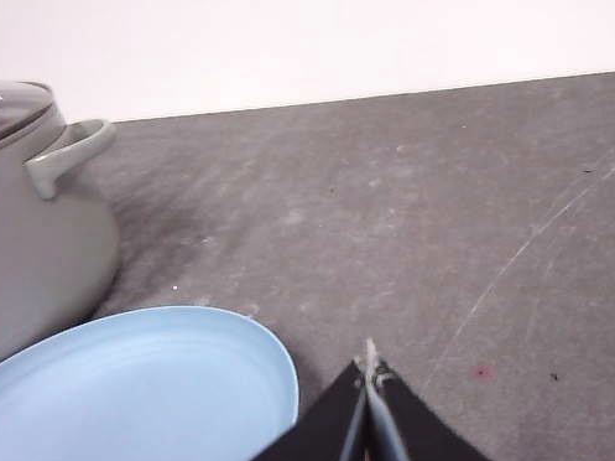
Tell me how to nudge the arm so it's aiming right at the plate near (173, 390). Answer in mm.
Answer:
Left: 107 mm, down: 104 mm.
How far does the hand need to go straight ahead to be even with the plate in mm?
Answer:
148 mm.
